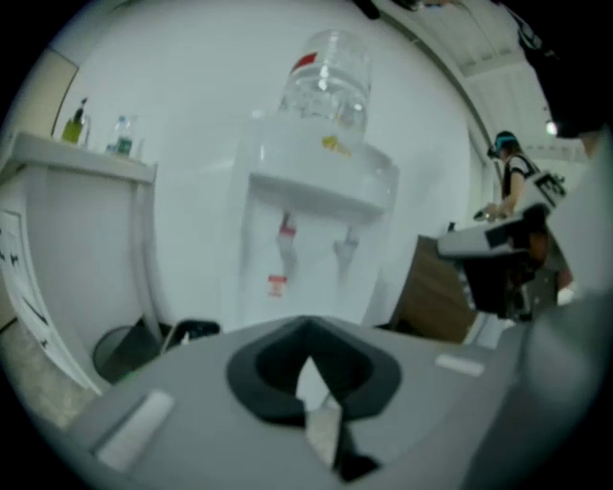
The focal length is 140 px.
> distance camera pixel (x=282, y=308)
Use cm. No need to be exact. Answer in JSON.
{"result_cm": 26}
> Estimate how far from the lens pixel (x=310, y=256) is. Use cm. No need to be exact. Answer in JSON.
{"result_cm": 26}
> How far is pixel (x=372, y=156) from me, looking through this camera, in cm? No need to be exact. Answer in JSON.
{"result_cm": 22}
> Work out how far pixel (x=325, y=244) is from the camera's viewpoint. Use cm. No need to be exact. Answer in JSON.
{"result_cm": 26}
> What's the distance to pixel (x=419, y=287) from the camera position, in cm? No need to be exact. Answer in JSON.
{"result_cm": 75}
> depth of pixel (x=219, y=199)
Use cm. No need to be exact. Answer in JSON.
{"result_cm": 45}
